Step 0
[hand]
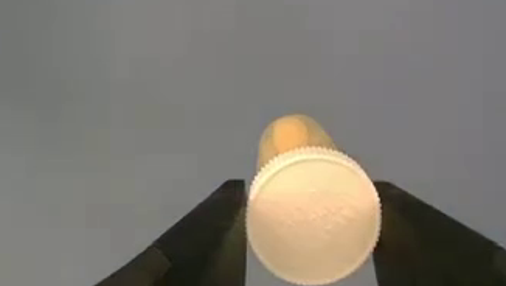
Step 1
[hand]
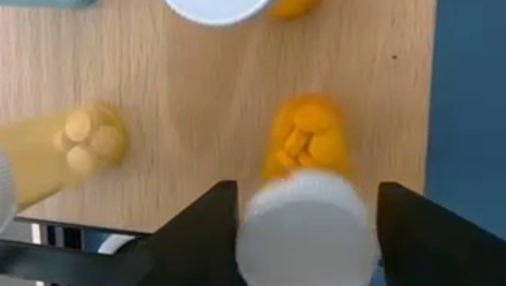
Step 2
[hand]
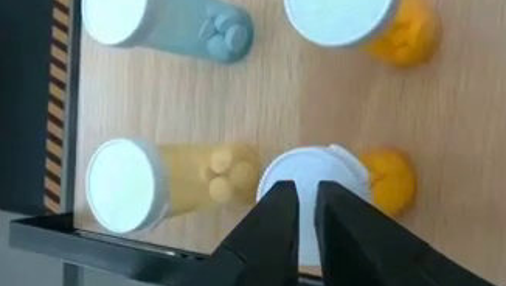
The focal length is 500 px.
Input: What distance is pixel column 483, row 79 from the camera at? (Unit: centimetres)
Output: Around 15.2 cm.
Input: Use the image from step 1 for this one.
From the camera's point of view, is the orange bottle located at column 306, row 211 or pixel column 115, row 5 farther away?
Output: Pixel column 115, row 5.
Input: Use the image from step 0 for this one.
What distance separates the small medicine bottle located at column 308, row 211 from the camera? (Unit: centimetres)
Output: Around 9.6 cm.
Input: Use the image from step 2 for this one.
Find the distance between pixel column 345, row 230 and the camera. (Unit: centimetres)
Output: Around 8.2 cm.
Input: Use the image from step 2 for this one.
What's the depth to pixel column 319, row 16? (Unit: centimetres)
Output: Around 11.3 cm.
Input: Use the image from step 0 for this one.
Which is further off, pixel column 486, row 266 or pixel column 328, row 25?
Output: Pixel column 328, row 25.
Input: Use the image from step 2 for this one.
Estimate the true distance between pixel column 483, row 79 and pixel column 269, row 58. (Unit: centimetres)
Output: Around 7.6 cm.
